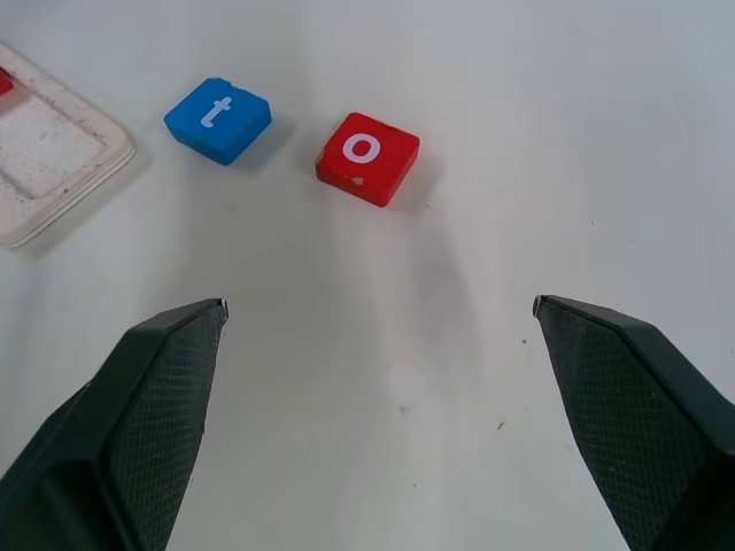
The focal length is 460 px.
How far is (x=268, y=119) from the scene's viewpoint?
19.4 cm

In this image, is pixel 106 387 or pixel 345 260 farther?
pixel 345 260

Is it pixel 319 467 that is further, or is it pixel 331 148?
pixel 331 148

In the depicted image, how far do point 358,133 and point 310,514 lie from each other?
0.451 feet

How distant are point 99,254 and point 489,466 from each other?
0.506ft

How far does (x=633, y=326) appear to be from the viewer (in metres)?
0.076

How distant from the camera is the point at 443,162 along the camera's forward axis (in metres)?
0.189

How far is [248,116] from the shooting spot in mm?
186

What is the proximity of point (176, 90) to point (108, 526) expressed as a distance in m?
0.195

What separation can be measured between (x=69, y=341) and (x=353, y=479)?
10.6 cm

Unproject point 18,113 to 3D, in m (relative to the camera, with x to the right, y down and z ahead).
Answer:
(-0.150, -0.071, 0.197)

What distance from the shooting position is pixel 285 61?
0.214 m

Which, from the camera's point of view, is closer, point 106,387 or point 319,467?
point 106,387

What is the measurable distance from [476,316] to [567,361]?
68 millimetres

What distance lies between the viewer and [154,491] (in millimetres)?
66

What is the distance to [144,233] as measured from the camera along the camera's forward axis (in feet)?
0.563

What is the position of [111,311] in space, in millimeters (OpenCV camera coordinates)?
(-87, 13, 158)

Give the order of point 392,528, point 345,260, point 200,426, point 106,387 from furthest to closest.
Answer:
point 345,260, point 392,528, point 200,426, point 106,387

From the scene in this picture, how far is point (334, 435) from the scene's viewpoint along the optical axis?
139mm

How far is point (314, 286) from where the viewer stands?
163mm

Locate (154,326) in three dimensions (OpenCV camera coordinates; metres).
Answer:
(-0.035, 0.009, 0.077)

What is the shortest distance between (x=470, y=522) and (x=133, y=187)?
170mm

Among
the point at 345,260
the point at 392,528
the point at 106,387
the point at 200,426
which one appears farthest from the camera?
the point at 345,260
